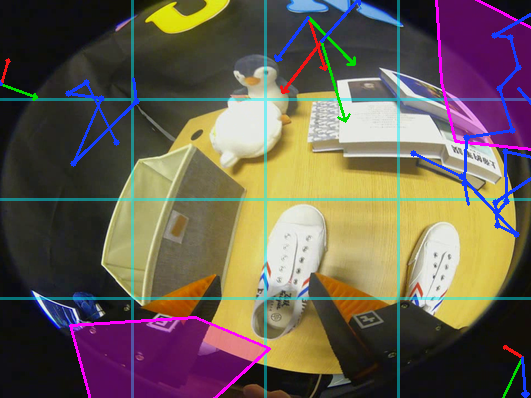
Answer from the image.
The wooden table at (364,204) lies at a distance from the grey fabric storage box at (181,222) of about 272 millimetres.
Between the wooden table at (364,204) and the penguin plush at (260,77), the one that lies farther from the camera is the penguin plush.
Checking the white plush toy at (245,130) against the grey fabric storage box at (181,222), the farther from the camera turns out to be the white plush toy.
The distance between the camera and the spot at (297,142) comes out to 381 millimetres.
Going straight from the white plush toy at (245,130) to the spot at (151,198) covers 262 millimetres.
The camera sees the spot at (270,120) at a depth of 331 millimetres.
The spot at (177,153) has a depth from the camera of 252 millimetres.
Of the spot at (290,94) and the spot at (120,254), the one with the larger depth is the spot at (290,94).
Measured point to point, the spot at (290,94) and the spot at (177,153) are 286 millimetres apart.
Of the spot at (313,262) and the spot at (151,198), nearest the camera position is the spot at (313,262).
